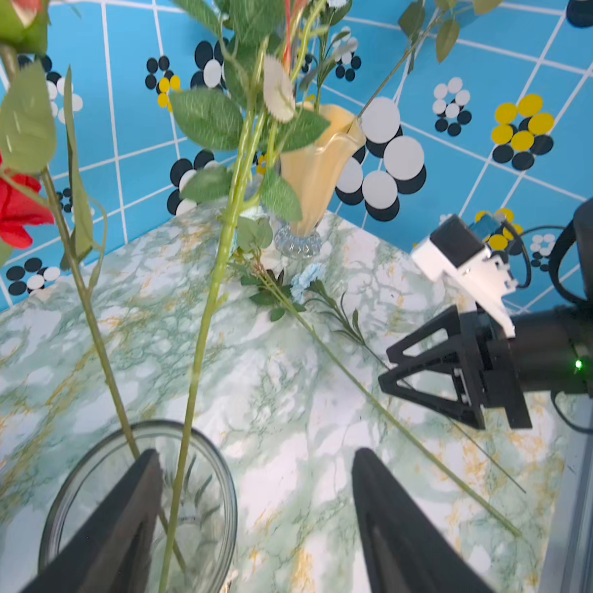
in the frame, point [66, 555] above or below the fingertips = below
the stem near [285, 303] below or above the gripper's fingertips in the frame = above
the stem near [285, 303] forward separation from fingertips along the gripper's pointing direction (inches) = 15
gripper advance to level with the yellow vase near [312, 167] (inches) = 17
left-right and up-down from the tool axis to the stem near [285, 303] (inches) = 2 to the right, 7 down
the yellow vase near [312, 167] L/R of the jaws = right
